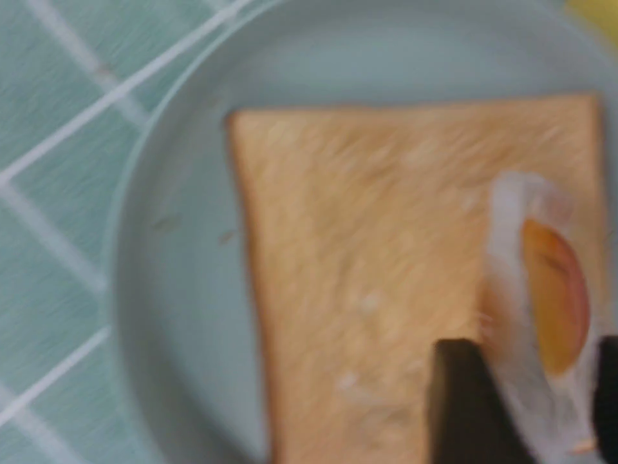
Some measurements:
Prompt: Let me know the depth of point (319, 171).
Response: 0.168 m.

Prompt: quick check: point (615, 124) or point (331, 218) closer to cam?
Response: Point (331, 218).

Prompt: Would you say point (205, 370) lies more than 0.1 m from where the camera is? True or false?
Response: True.

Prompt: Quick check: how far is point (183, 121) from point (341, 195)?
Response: 0.051 m.

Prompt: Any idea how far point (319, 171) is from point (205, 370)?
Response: 0.070 m.

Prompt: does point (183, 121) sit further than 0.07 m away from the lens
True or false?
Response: True.

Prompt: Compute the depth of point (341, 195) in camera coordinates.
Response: 0.169 m.

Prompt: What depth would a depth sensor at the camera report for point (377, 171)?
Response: 0.171 m.

